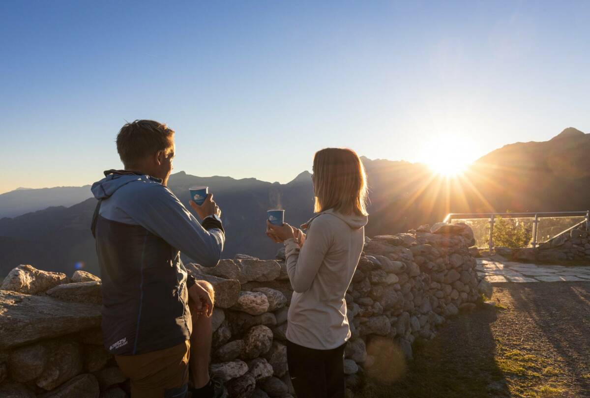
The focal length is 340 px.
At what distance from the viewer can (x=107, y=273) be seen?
1432mm

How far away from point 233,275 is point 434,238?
14.2 feet

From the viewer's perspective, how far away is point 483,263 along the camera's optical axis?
1015cm

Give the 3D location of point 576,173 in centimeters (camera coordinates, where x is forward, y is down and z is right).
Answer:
(4469, -335, 3649)

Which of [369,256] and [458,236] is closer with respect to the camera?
[369,256]

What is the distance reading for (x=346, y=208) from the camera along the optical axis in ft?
5.76

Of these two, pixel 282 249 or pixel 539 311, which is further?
pixel 539 311

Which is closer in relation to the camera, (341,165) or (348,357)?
(341,165)

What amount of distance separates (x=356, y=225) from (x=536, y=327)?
5.16m

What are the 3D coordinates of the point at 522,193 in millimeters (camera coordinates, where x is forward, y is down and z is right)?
(44844, -736, 29580)

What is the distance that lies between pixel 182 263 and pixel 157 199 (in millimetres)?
594

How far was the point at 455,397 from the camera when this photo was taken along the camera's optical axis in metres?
3.53

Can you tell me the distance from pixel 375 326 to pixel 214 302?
2273 millimetres

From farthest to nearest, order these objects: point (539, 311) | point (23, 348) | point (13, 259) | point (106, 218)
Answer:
point (13, 259)
point (539, 311)
point (23, 348)
point (106, 218)

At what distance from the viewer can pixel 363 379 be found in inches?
144

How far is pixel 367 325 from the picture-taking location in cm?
407

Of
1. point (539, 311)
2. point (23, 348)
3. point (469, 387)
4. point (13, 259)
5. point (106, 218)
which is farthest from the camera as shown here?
point (13, 259)

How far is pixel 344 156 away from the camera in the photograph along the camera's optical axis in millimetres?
1778

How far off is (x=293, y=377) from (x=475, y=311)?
5.43 metres

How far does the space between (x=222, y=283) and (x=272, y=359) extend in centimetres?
84

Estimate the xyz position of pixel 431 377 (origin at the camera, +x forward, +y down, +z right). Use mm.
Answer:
(3969, 2052, 1571)

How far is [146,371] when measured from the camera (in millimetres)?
1449

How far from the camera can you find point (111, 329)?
1451mm
